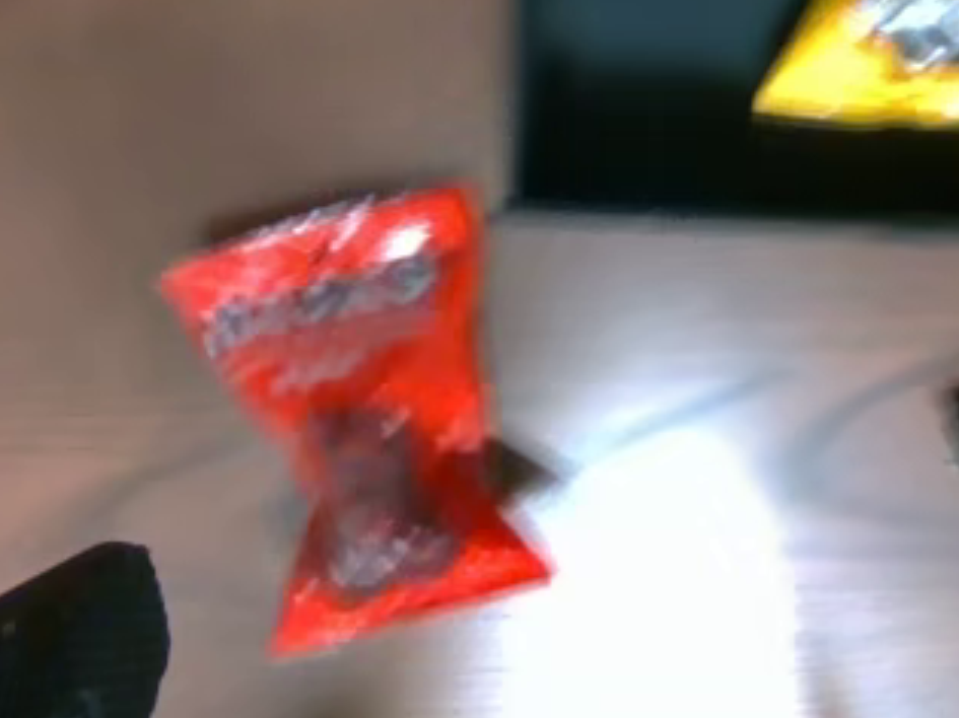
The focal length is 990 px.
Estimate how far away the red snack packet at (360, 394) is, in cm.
35.5
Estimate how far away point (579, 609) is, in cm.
40.2
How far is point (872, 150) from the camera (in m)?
0.362
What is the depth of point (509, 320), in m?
0.383
